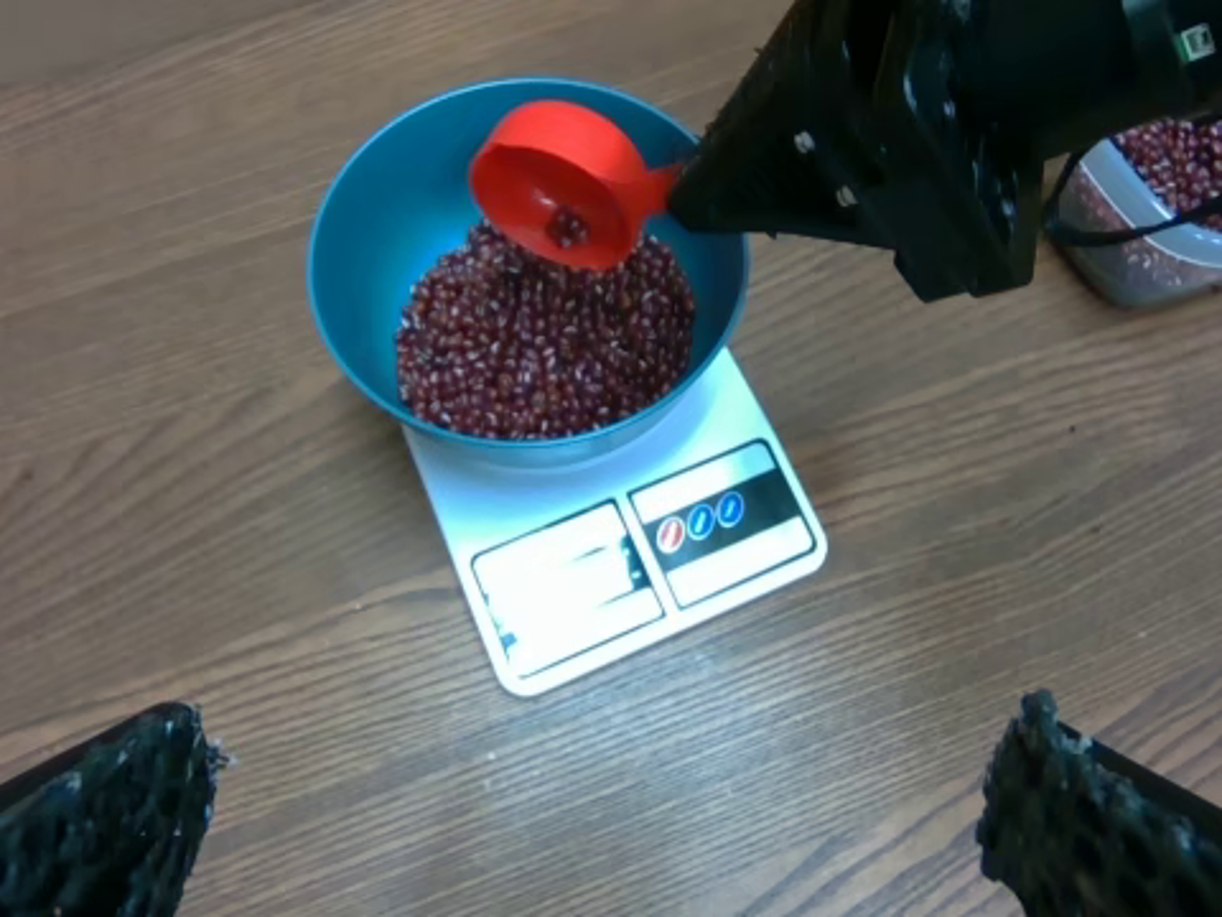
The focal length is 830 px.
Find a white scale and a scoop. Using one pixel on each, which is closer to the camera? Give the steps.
White scale: pixel (614, 546), depth ~ 35.5 cm
Scoop: pixel (556, 169), depth ~ 27.7 cm
Depths: 27.7 < 35.5
Closer: scoop
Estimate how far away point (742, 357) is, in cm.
41.2
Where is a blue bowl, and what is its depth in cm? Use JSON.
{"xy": [398, 215], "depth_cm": 35.6}
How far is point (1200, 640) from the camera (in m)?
0.361
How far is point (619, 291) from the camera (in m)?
0.362
